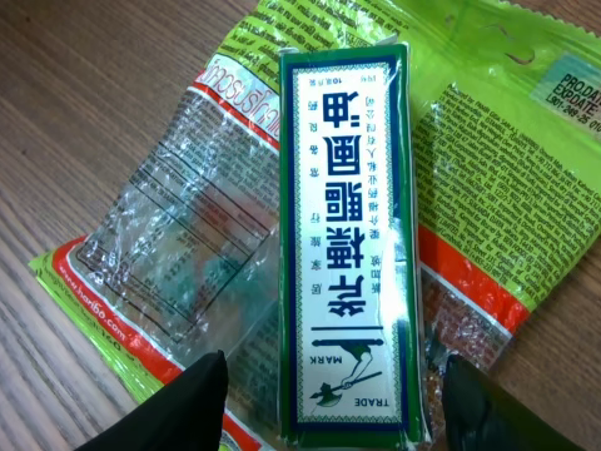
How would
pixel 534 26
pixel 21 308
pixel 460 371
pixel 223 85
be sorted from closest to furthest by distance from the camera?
1. pixel 460 371
2. pixel 534 26
3. pixel 223 85
4. pixel 21 308

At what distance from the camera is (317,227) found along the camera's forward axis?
95 mm

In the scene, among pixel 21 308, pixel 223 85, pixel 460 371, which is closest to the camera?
pixel 460 371

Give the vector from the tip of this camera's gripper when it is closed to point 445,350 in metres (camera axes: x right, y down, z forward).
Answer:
(0.032, 0.000, 0.013)

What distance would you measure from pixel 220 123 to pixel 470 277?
86 mm

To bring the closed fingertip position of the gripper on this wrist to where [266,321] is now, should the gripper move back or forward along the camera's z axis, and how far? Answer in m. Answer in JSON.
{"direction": "forward", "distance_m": 0.019}

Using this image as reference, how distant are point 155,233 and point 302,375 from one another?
0.200 ft

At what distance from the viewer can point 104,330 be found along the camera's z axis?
0.126 metres

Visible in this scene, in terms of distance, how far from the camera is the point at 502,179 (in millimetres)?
110

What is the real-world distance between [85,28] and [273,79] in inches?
4.44

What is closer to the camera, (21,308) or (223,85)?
(223,85)

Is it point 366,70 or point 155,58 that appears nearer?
point 366,70

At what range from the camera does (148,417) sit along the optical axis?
0.214 ft

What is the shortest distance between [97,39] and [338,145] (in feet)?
0.471

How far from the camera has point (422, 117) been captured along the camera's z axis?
11.4 cm

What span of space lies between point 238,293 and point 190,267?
1.6 centimetres

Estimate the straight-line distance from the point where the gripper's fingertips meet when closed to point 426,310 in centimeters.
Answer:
3.2

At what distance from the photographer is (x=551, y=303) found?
0.122m

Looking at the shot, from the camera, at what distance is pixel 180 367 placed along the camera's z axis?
0.381ft

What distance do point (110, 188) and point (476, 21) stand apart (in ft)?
0.475

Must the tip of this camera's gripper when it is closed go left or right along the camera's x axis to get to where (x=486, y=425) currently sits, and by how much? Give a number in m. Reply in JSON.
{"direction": "right", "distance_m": 0.024}

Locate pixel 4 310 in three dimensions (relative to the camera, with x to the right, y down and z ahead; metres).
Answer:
(-0.118, 0.034, 0.171)

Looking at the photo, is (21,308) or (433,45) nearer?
(433,45)

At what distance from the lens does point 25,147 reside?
18.2cm

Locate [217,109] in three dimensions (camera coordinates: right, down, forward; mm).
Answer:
(-25, -36, 127)

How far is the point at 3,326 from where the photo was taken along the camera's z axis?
170mm

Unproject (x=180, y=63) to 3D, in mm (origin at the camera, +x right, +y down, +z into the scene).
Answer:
(-49, -67, 170)
